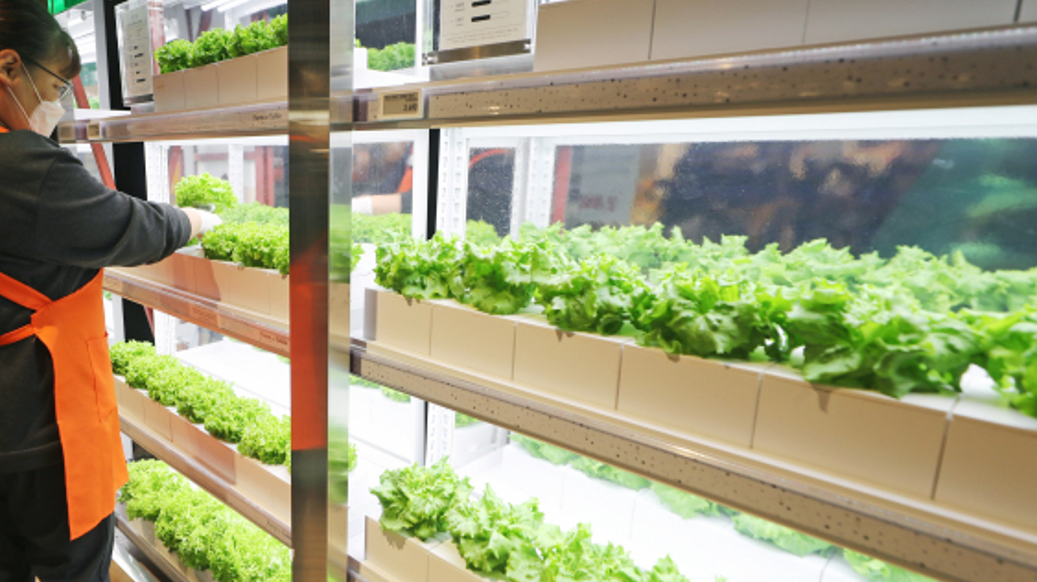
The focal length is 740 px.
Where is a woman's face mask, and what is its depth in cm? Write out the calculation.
Position in the image: (41, 113)
Edge pixels: (23, 63), (52, 131)
Apparent size = sqrt((52 - 23)^2 + (131 - 63)^2) = 74 px
Physical size: about 14.2 cm
Depth = focal length * physical size / apparent size = 740 * 14.2 / 74 = 142.0 cm
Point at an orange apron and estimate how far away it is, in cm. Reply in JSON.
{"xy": [63, 345], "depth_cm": 133.5}
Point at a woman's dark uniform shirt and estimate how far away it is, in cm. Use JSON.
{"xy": [21, 242], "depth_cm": 123.7}
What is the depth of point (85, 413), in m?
1.370
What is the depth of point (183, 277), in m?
1.806
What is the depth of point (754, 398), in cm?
91.4
